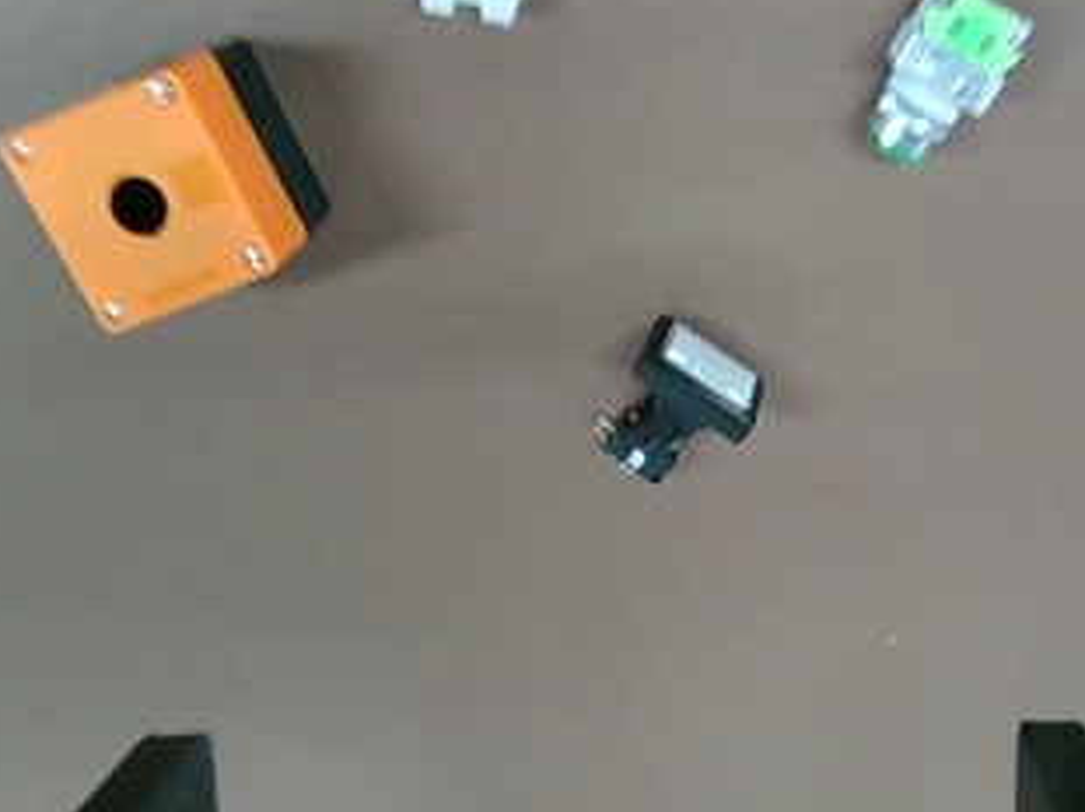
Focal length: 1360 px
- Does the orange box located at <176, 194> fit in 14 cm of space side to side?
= Yes.
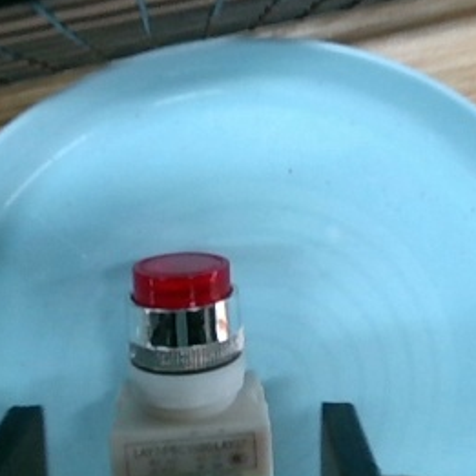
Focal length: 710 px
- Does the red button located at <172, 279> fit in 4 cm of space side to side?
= Yes.
